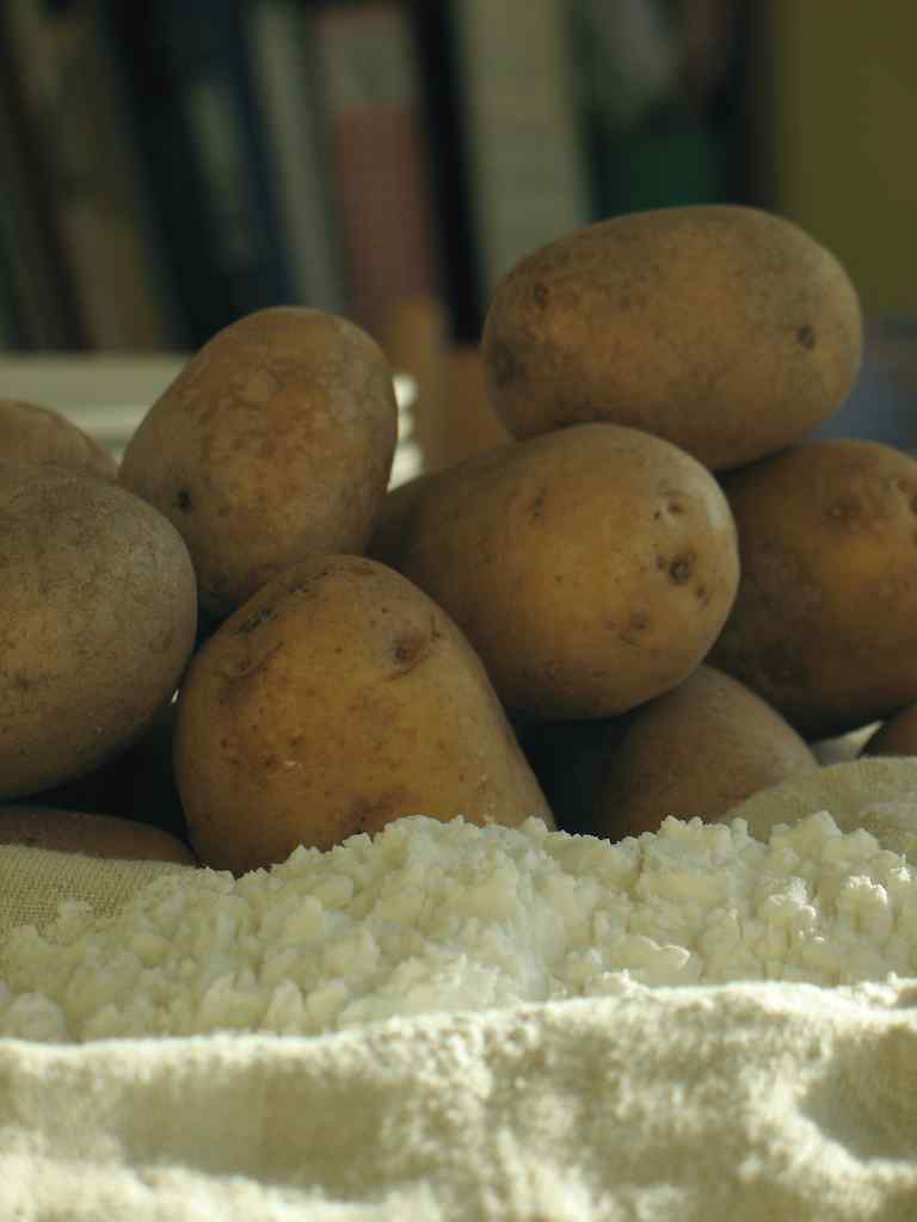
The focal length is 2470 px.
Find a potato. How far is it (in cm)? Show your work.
Pixel: (676, 329)
Edges: (486, 334), (860, 329)
Span in pixels = √((860 − 486)² + (334 − 329)²) = 374 px
True span ≈ 8.5 cm
Depth = focal length × true span ÷ span in pixels = 2470 × 8.5 ÷ 374 = 56.1 cm
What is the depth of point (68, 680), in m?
0.47
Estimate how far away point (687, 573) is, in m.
0.52
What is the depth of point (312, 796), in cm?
47.9
